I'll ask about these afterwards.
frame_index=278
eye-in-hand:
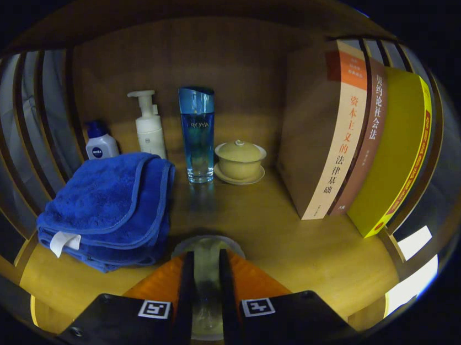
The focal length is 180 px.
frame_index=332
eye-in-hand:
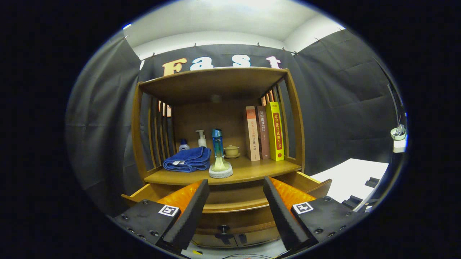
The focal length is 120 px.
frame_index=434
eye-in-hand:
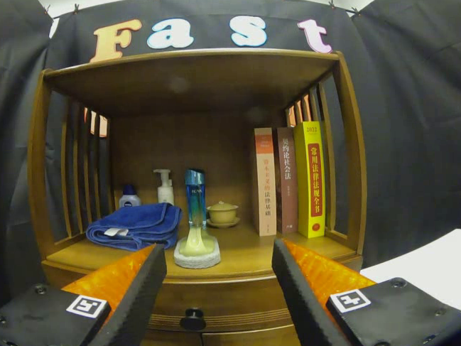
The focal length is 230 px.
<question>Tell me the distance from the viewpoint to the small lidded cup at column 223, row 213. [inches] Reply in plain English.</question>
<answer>Its depth is about 25.1 inches.</answer>
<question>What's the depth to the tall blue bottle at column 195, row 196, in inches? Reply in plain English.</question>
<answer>The depth is 26.1 inches.</answer>
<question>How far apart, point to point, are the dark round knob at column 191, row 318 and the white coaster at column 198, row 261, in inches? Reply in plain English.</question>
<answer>Around 4.6 inches, point to point.</answer>
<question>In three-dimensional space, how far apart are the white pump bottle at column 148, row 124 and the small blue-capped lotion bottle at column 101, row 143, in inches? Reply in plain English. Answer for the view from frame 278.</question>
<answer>Just about 4.3 inches.</answer>
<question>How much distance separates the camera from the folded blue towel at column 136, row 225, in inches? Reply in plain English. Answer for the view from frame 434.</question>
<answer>Around 18.4 inches.</answer>
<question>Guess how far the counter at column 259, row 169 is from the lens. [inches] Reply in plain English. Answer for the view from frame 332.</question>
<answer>16.4 inches.</answer>
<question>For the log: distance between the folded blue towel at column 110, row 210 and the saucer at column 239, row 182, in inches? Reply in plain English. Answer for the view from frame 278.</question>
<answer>Close to 8.6 inches.</answer>
